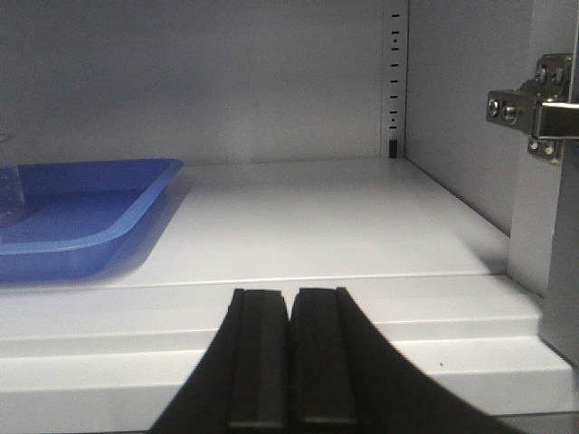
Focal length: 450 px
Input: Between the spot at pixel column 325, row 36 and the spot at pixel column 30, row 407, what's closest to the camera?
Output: The spot at pixel column 30, row 407
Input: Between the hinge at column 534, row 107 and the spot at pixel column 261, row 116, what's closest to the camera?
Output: The hinge at column 534, row 107
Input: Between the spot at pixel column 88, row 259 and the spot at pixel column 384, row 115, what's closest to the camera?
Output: The spot at pixel column 88, row 259
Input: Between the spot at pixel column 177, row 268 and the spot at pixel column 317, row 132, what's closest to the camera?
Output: The spot at pixel column 177, row 268
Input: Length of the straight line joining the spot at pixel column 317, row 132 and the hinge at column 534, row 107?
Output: About 427 millimetres
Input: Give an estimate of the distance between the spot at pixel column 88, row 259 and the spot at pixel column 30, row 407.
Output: About 88 millimetres
